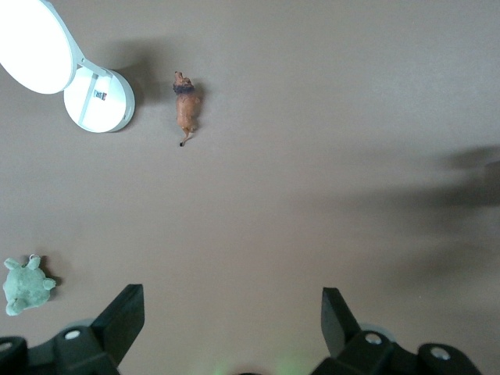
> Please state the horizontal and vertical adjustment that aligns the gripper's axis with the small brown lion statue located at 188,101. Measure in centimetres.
Move 10.0 centimetres to the left and 18.3 centimetres up.
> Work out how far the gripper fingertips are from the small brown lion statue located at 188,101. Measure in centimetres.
Close to 42.7 centimetres.
